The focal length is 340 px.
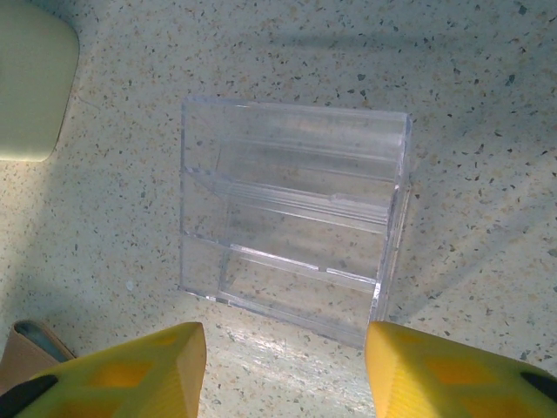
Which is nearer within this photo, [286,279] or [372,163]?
[372,163]

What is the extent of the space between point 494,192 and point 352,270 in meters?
0.08

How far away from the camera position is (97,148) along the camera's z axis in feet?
0.88

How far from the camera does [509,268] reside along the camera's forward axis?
0.544 feet

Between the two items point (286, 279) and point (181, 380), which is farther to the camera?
point (286, 279)

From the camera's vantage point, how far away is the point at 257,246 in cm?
21.8

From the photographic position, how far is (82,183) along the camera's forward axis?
27.6 centimetres

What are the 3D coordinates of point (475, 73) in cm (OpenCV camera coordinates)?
(9.7, -6.9, 16.8)

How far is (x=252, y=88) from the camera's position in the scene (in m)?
0.21

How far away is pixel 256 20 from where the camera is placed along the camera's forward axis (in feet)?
0.69

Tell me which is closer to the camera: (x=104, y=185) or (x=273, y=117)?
(x=273, y=117)

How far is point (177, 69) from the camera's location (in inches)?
9.26

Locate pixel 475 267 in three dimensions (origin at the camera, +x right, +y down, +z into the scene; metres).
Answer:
(0.099, 0.028, 0.172)

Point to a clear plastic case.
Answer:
(291, 236)

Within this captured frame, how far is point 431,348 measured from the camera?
72 millimetres

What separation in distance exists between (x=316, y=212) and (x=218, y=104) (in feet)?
0.32

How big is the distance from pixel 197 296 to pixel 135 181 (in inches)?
3.85

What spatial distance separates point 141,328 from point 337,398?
0.15 metres
